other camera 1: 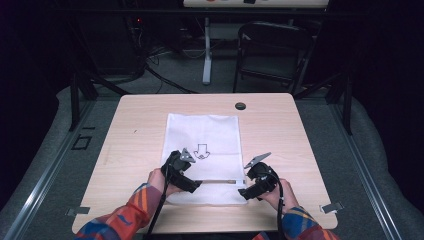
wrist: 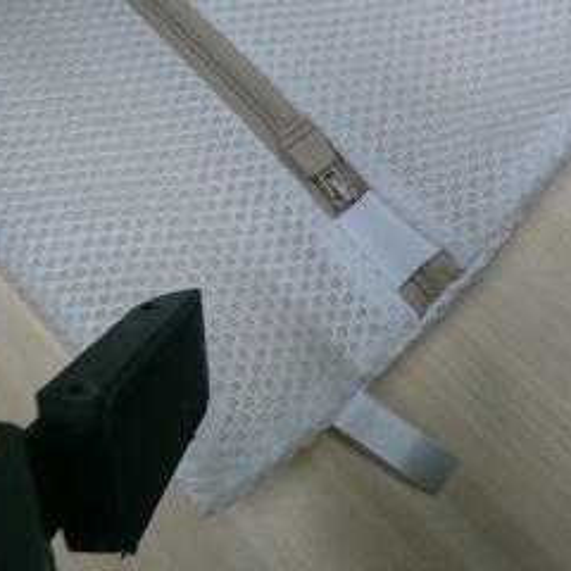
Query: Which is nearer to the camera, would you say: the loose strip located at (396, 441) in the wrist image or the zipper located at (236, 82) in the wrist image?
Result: loose strip
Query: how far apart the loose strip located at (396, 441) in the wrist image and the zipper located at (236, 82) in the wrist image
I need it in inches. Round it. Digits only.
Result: 4
